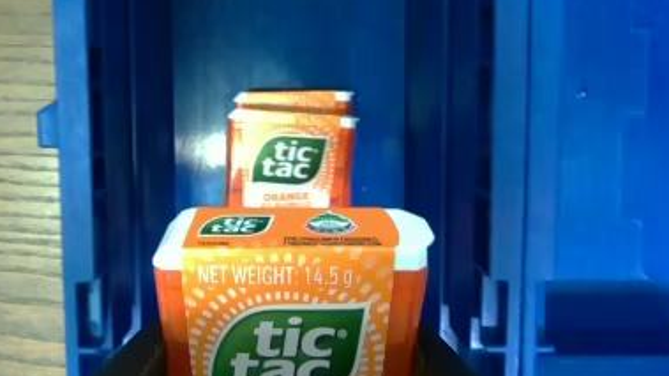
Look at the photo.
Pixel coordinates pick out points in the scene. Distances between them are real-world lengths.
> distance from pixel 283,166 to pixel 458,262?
About 0.052 m
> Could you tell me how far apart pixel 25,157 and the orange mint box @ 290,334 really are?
About 0.158 m
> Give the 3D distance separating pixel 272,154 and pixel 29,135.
About 0.097 m
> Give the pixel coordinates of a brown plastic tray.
Not in the image
